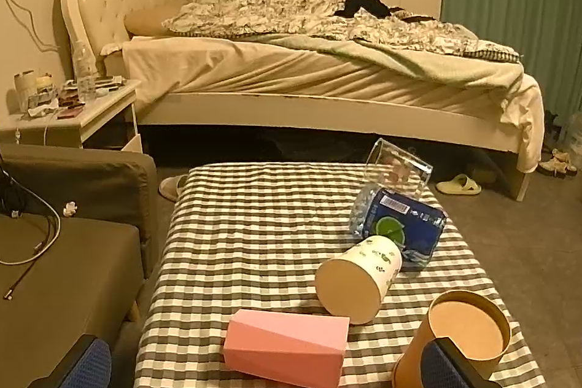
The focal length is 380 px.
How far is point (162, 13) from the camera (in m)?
1.535
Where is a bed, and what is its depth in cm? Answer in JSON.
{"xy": [310, 70], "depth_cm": 136.4}
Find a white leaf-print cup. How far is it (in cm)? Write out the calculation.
Location: (359, 282)
Opposite edges: (328, 259), (388, 290)
Apparent size = √((388 − 328)² + (290 − 259)²) = 68 px
Real size ≈ 6.3 cm
Distance = focal length × real size / apparent size = 380 × 6.3 / 68 = 35.2 cm
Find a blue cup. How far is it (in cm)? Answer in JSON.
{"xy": [399, 226], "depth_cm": 41.6}
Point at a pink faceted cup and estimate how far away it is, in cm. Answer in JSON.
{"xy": [288, 349], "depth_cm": 27.7}
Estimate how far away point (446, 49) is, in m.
1.303
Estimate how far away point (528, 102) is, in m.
1.286
